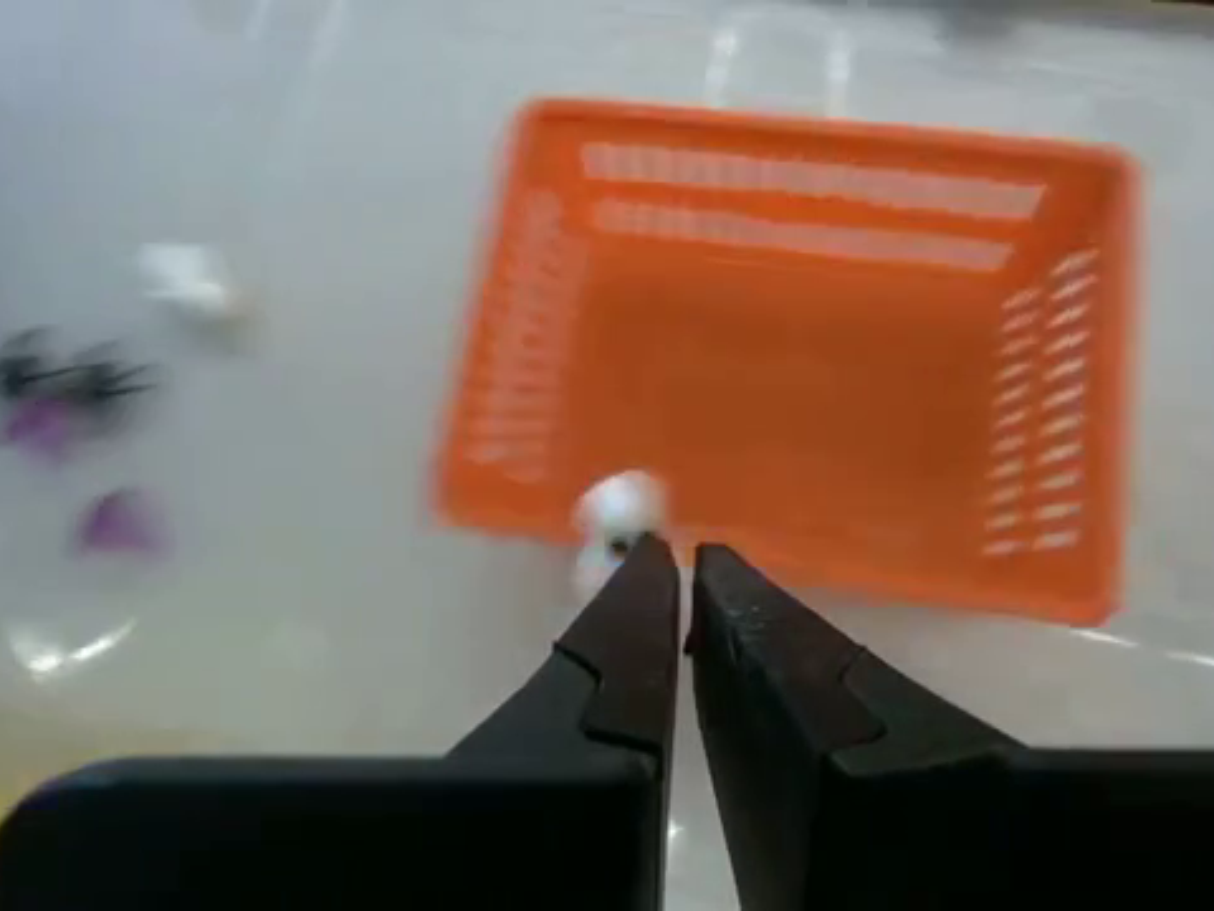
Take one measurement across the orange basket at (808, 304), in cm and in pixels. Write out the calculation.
Actual span ~ 15.2 cm
Edge pixels: (479, 298), (1125, 391)
Apparent span = sqrt((1125 - 479)**2 + (391 - 298)**2) = 653 px
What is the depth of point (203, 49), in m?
0.30
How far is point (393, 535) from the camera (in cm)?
25.1
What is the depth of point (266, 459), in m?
0.26
